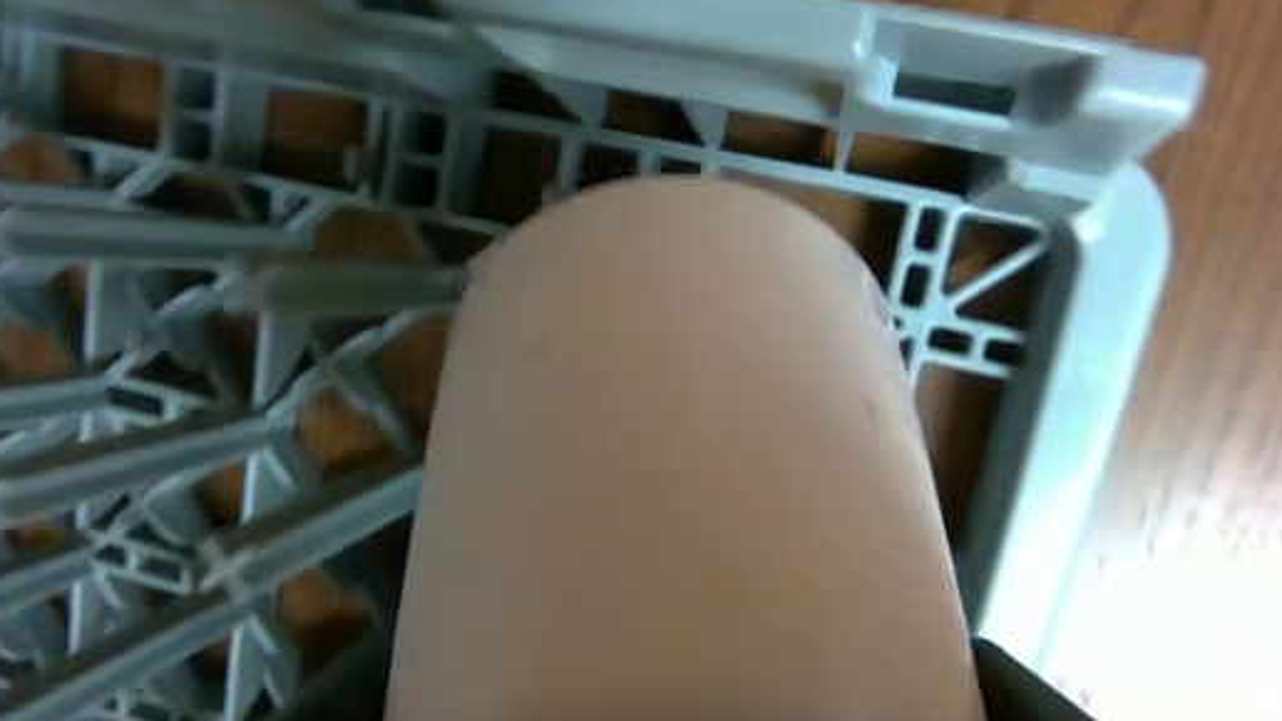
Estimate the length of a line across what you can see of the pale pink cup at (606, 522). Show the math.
Physical size ≈ 5.7 cm
Edge pixels: (416, 522), (940, 522)
Apparent size = 940 - 416 = 524 px
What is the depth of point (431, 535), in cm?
8.4
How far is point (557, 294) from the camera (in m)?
0.093
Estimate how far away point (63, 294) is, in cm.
23.2
